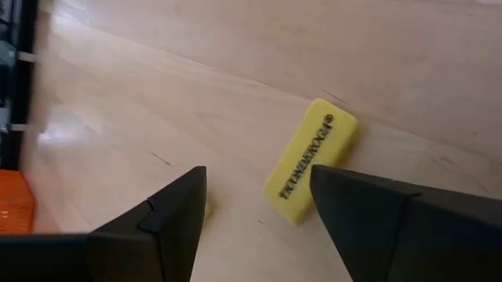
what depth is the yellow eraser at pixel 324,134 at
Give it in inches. 4.5
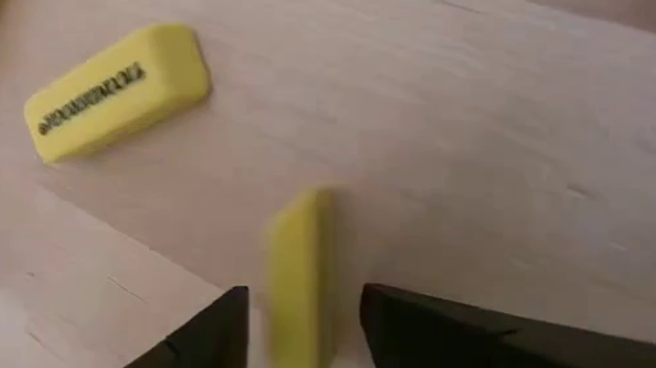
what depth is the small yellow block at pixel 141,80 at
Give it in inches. 4.4
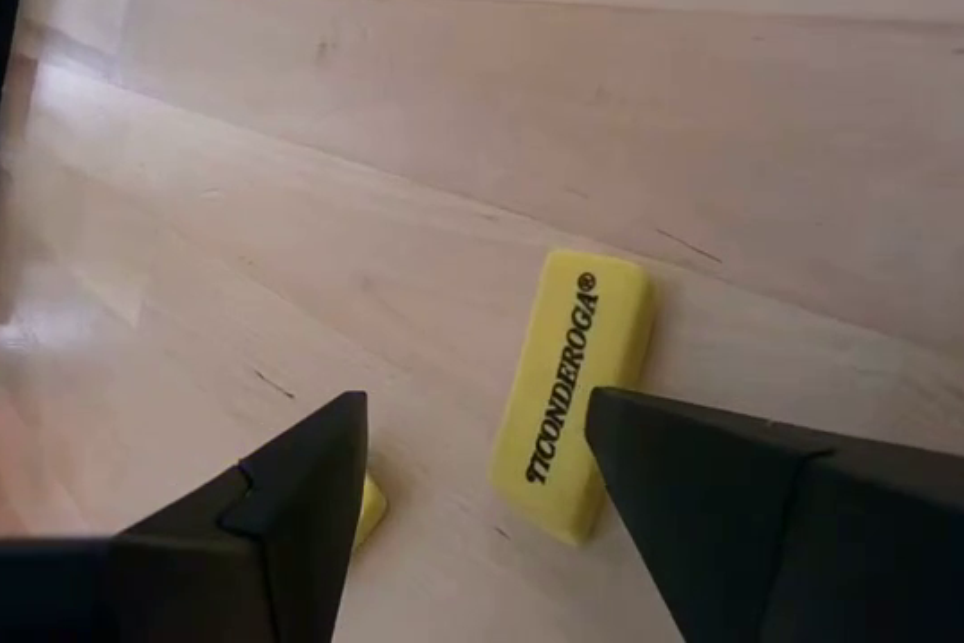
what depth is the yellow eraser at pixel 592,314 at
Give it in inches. 4.4
